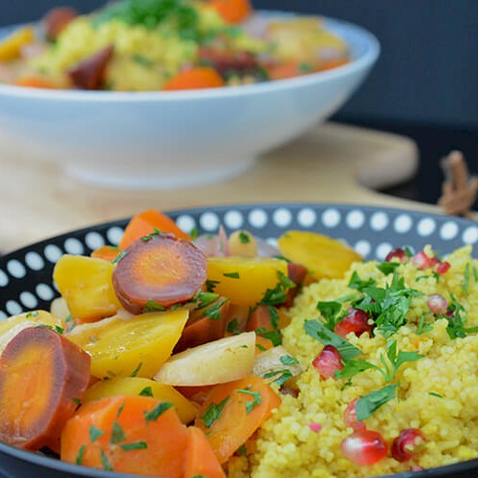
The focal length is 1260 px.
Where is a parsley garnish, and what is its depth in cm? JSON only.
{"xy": [331, 339], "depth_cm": 34.0}
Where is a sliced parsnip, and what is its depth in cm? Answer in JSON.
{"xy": [210, 362], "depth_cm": 32.8}
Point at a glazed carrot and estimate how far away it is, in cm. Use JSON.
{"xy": [159, 272], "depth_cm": 34.3}
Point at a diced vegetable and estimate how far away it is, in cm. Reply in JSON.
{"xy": [130, 342], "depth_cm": 33.1}
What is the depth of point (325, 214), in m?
0.44
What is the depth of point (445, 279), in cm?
36.1
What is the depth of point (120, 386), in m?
0.32
